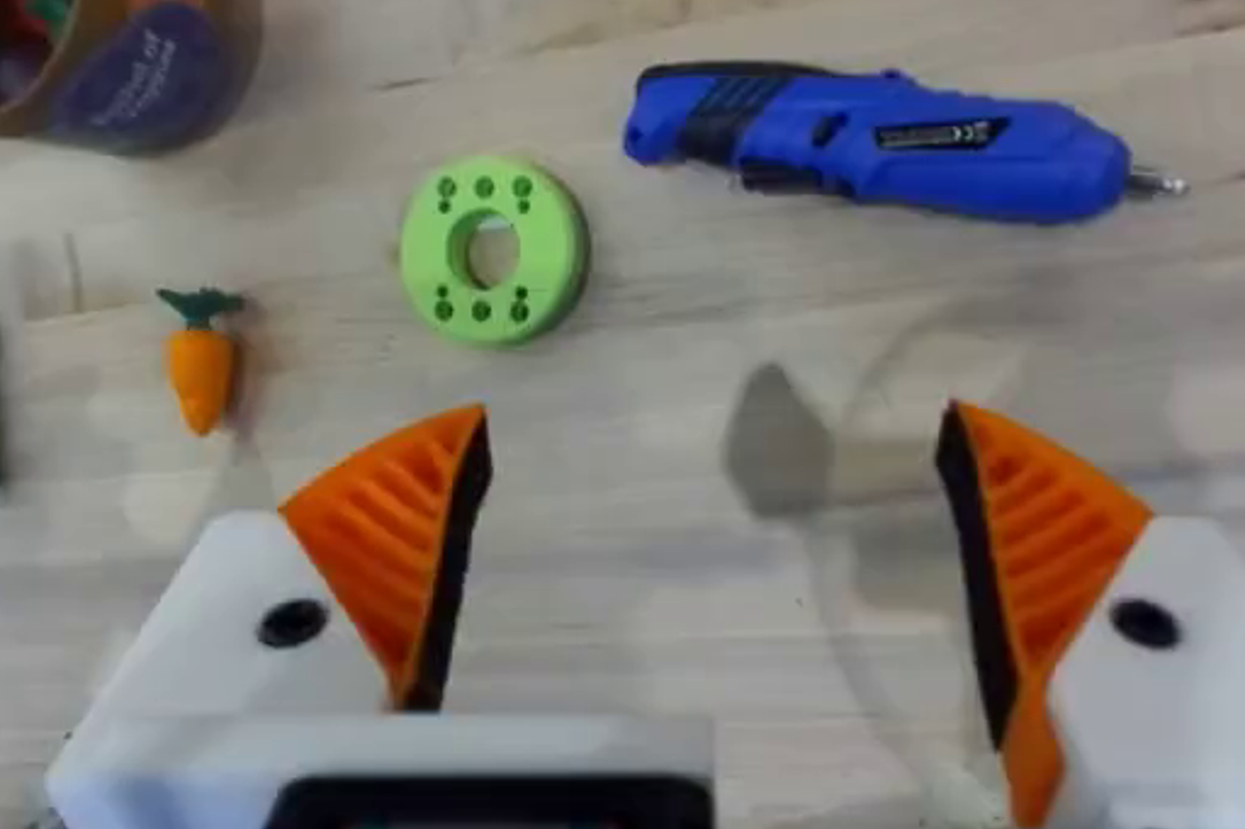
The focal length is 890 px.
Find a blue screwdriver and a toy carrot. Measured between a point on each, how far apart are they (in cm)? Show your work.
Blue screwdriver: pixel (857, 134), depth ≈ 35.2 cm
Toy carrot: pixel (203, 351), depth ≈ 44.3 cm
Difference across the image ≈ 32.0 cm
Depth difference = 44.3 - 35.2 = 9.1 cm
Distance = sqrt(difference across the image^2 + depth difference^2) = sqrt(32.0^2 + 9.1^2) = 33.3 cm
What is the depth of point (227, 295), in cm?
45.8
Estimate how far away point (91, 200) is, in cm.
48.8
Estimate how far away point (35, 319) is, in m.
0.50
